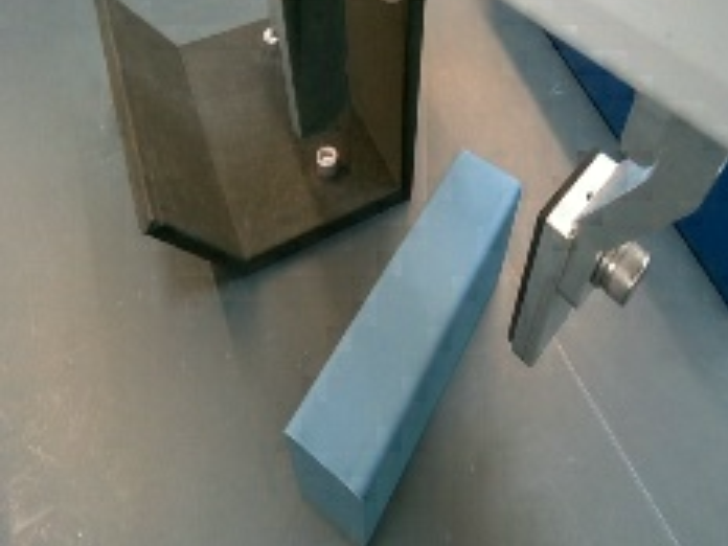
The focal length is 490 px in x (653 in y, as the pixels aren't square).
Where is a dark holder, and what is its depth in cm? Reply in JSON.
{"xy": [221, 155], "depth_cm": 22.0}
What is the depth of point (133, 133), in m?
0.181
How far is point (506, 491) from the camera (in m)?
0.165
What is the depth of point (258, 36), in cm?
25.9
